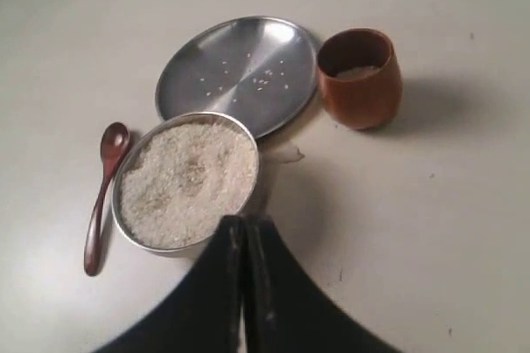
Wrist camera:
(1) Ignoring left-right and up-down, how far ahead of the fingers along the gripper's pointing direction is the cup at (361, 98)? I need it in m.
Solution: 0.251m.
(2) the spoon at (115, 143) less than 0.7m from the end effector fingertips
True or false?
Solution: True.
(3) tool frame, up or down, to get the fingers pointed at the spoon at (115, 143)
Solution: Down.
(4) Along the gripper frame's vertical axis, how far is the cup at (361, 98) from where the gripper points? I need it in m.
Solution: Down: 0.030m.
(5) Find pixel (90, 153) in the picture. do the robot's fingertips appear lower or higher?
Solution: Lower.
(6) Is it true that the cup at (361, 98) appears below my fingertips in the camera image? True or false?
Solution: False.
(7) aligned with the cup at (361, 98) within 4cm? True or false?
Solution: False.
